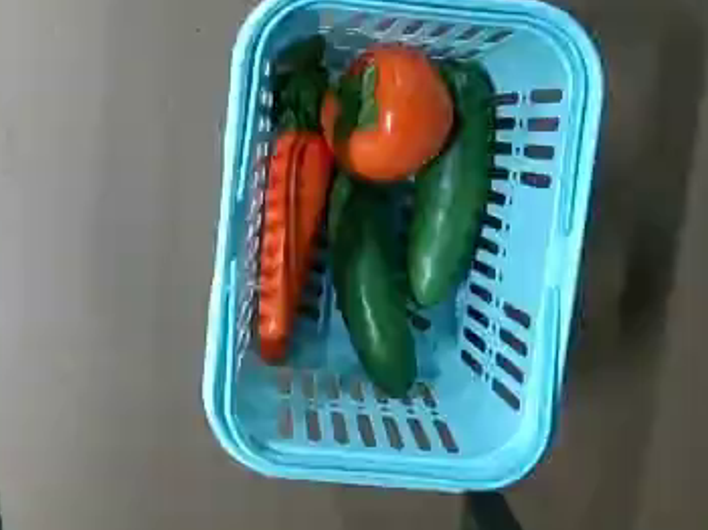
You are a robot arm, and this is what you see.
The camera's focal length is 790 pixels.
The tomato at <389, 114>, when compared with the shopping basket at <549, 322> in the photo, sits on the left.
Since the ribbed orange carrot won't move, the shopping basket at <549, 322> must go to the left in the image to meet it.
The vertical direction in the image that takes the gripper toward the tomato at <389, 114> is up.
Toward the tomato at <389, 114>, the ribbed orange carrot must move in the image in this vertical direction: up.
